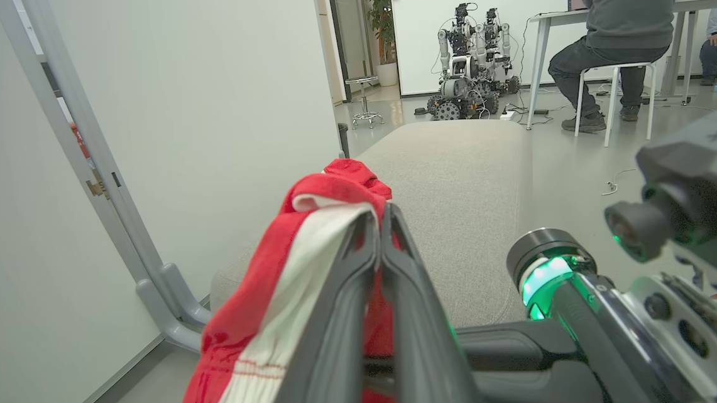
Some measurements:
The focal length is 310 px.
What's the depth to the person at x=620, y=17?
The person at x=620, y=17 sits about 55.6 inches away.
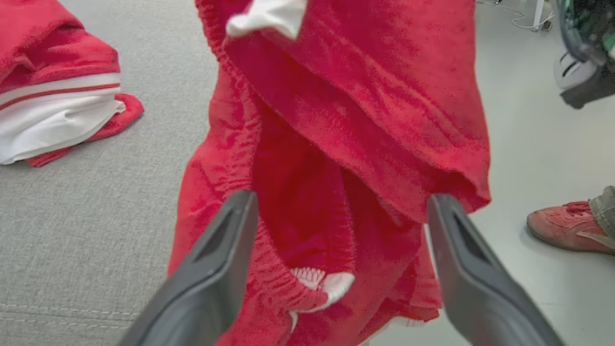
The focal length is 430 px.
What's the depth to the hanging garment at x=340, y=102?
The hanging garment at x=340, y=102 sits about 5.4 inches away.
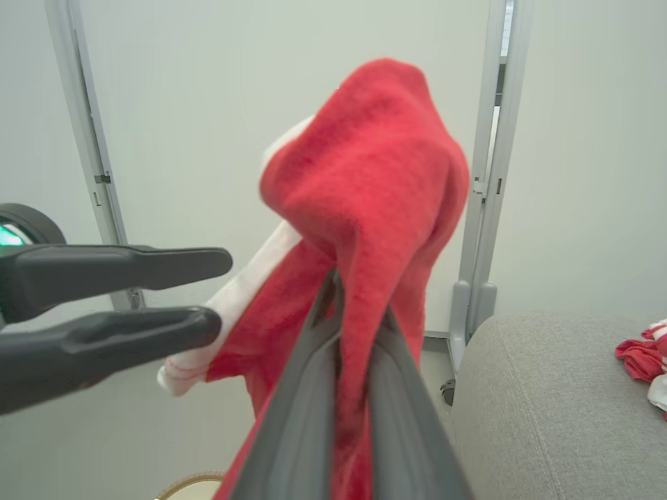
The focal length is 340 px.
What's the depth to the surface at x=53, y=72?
The surface at x=53, y=72 sits about 28.8 inches away.
